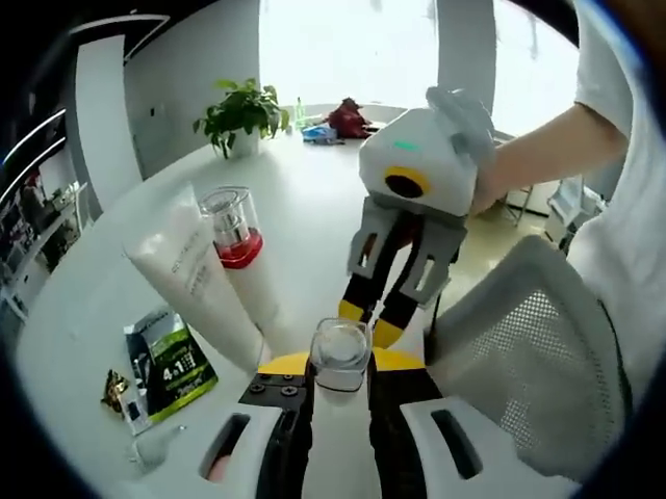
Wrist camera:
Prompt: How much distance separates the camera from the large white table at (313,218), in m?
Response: Roughly 0.415m from the viewpoint.

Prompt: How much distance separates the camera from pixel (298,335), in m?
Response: Roughly 0.233m from the viewpoint.

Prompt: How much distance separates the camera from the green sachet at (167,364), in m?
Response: Roughly 0.180m from the viewpoint.

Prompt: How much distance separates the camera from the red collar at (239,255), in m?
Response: Roughly 0.148m from the viewpoint.

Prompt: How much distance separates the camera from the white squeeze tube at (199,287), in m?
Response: Roughly 0.106m from the viewpoint.

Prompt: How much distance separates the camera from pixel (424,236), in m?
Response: Roughly 0.150m from the viewpoint.

